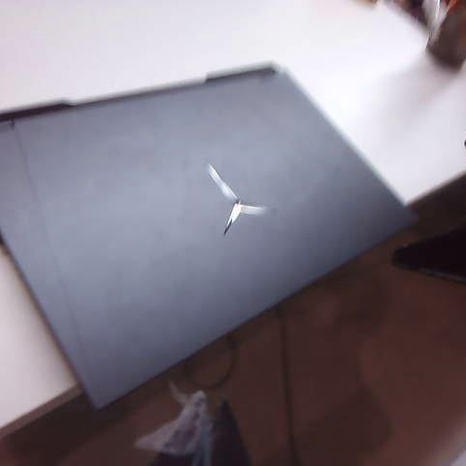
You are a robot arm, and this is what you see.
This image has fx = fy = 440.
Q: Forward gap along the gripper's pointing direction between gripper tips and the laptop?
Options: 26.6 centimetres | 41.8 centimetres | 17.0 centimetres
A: 26.6 centimetres
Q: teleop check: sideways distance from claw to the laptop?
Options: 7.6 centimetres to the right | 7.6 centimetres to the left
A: 7.6 centimetres to the left
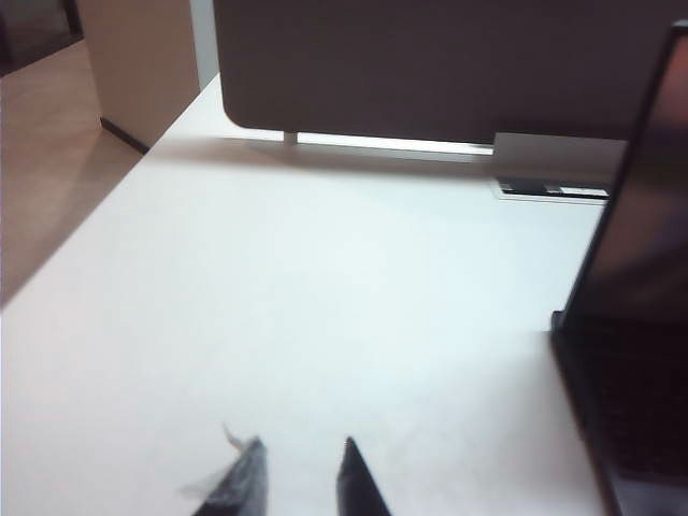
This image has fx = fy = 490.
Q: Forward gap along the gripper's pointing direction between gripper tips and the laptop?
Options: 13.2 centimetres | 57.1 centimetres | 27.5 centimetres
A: 27.5 centimetres
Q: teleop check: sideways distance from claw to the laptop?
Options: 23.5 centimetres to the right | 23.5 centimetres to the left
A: 23.5 centimetres to the right
